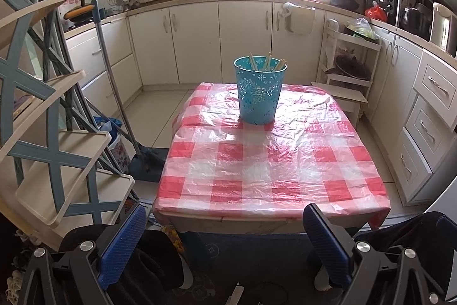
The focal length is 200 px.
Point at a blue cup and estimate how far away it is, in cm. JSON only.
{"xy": [260, 90], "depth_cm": 44.2}
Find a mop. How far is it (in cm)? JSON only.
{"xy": [114, 84], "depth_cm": 56.6}
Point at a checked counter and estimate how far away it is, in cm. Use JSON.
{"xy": [269, 166], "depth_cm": 41.0}
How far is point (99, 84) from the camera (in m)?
1.074
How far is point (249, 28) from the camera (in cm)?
115.7
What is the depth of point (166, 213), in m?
0.333
